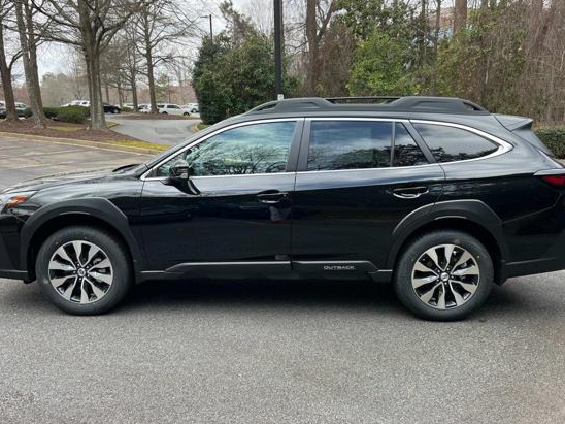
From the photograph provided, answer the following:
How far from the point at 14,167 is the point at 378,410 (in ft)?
44.8

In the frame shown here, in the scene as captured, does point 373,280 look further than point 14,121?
No

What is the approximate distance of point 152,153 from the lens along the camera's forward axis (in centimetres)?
1701

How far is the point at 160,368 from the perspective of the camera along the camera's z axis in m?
3.45

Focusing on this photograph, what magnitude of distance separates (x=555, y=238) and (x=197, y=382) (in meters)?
2.89

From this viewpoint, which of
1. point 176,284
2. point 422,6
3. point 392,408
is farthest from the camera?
point 422,6

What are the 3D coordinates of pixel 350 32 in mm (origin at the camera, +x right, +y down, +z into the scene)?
(2901, -7717, 23085)

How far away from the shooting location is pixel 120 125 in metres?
33.8

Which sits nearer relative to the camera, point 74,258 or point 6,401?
point 6,401

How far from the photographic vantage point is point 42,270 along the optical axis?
427 cm

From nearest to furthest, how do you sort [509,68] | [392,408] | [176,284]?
1. [392,408]
2. [176,284]
3. [509,68]

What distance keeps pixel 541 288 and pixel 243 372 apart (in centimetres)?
312

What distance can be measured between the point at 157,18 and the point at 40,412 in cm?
1938

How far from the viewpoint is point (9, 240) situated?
167 inches

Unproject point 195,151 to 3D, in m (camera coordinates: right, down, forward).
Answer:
(-0.71, -0.49, 4.31)

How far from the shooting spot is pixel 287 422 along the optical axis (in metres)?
2.87

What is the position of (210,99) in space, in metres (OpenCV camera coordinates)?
(-3.44, -5.38, 25.55)

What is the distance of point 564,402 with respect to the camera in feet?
10.1

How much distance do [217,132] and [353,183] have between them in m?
1.18

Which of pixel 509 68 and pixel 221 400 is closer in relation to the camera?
pixel 221 400

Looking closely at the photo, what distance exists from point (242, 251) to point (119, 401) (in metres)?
1.53

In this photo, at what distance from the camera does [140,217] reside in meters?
4.18

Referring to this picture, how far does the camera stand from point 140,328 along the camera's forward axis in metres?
4.08
